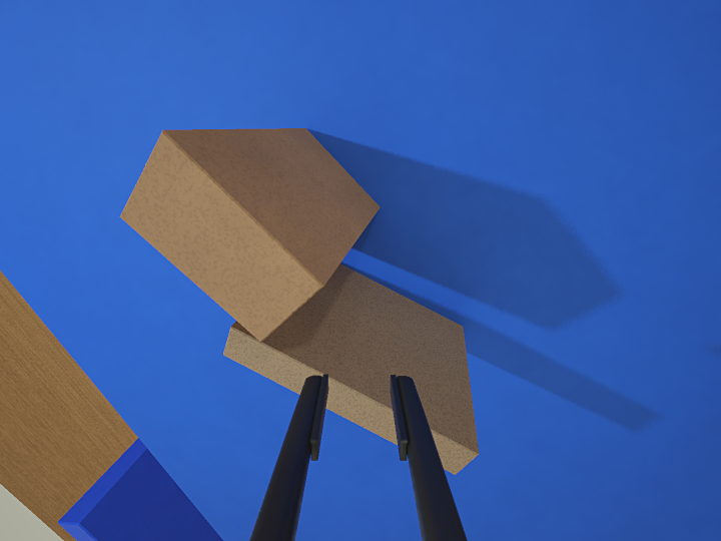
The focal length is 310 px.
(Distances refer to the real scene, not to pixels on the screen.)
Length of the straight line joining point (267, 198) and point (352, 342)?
Approx. 124 millimeters.
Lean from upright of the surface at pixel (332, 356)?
Approx. 0 degrees.
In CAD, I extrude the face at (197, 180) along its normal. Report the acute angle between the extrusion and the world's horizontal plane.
Approx. 90 degrees.
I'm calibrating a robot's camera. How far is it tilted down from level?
Approx. 62 degrees.
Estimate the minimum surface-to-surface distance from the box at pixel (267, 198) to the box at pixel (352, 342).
Approx. 20 millimeters.
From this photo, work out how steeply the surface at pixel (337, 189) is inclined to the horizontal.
Approx. 90 degrees.
